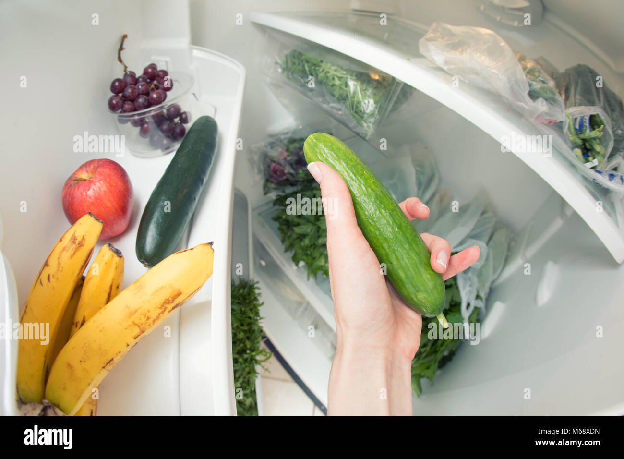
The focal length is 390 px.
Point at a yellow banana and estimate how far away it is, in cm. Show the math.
Position in the image: (52, 303)
Opposite edges: (20, 398), (90, 213)
Span in the image = sqrt((90 - 20)**2 + (398 - 213)**2) = 198 px
Physical span ~ 15.5 cm
Depth = focal length * physical span / span in the image = 390 * 15.5 / 198 = 30.5 cm
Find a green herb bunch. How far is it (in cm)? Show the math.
Position in the image: (246, 344)
Opposite edges: (244, 279), (247, 415)
Span in the image = sqrt((247 - 244)**2 + (415 - 279)**2) = 136 px
Physical span ~ 20.7 cm
Depth = focal length * physical span / span in the image = 390 * 20.7 / 136 = 59.4 cm
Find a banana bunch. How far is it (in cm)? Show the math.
Position in the image: (95, 315)
Opposite edges: (17, 388), (211, 243)
Span in the image = sqrt((211 - 17)**2 + (388 - 243)**2) = 242 px
Physical span ~ 18.9 cm
Depth = focal length * physical span / span in the image = 390 * 18.9 / 242 = 30.5 cm
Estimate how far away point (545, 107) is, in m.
0.36
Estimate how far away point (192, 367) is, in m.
0.32
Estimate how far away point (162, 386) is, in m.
0.32
